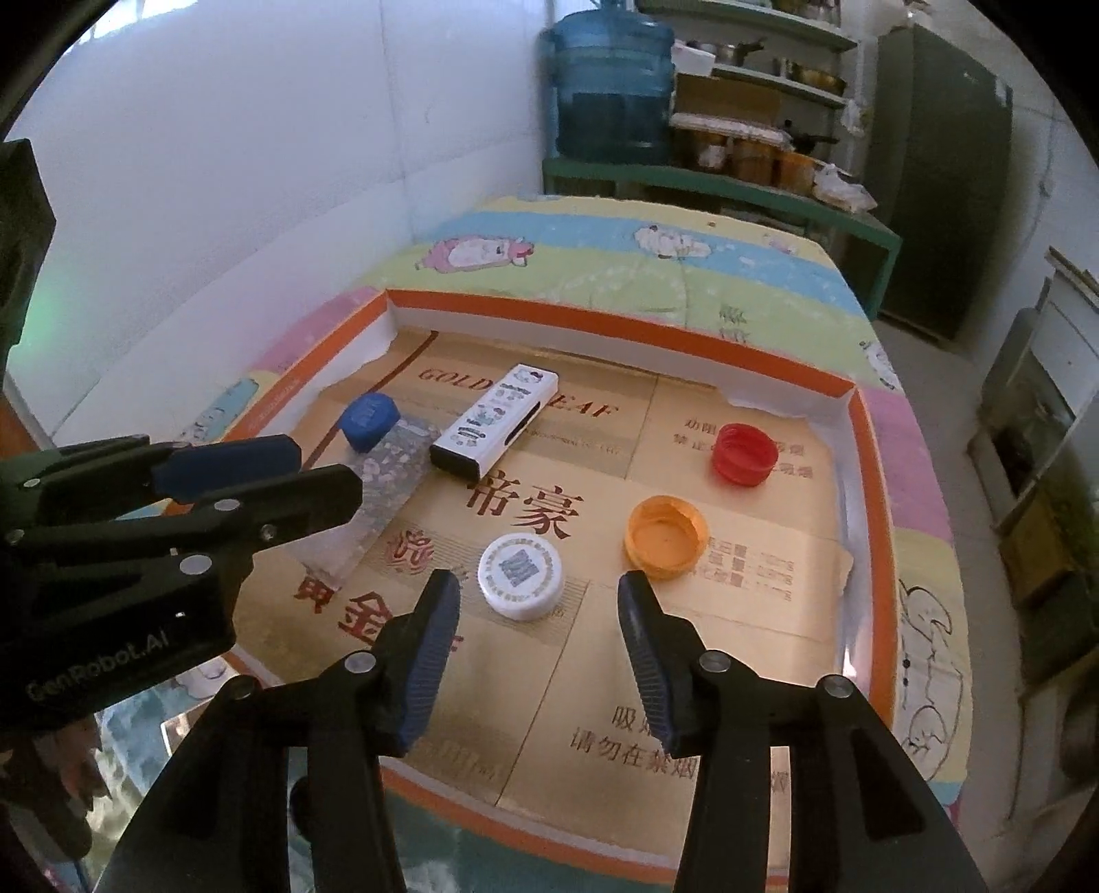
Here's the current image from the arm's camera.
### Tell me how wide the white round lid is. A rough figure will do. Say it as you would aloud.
Twenty-nine millimetres.

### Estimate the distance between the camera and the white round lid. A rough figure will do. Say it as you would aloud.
One hundred thirty-nine millimetres.

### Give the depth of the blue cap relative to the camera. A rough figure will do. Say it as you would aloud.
One hundred eighty-eight millimetres.

